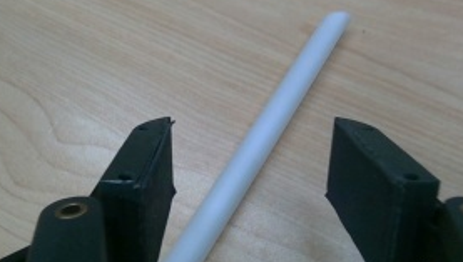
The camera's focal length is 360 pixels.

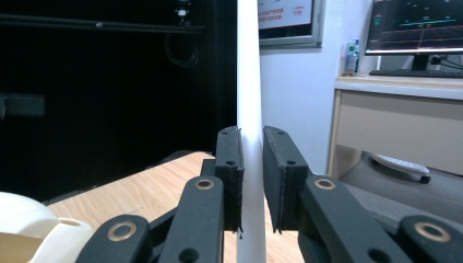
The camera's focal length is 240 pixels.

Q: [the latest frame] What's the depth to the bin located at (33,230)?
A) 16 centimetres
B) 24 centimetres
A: A)
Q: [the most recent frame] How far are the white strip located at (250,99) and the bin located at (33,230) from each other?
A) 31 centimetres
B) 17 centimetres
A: B)
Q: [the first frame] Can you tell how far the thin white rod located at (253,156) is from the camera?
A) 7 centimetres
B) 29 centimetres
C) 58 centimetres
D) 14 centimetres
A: D)
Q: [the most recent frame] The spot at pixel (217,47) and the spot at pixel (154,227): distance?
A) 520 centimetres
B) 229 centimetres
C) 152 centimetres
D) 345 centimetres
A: C)
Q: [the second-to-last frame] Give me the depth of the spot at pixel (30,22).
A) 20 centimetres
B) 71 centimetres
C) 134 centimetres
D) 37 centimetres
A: A)
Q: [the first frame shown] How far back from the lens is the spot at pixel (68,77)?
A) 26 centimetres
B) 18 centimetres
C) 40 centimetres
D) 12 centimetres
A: B)
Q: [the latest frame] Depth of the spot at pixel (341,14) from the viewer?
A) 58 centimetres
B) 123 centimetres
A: B)
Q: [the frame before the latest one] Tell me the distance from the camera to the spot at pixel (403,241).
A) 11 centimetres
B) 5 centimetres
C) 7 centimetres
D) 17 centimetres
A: C)
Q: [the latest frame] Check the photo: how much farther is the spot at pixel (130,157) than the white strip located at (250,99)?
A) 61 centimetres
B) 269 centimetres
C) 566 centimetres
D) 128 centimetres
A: D)
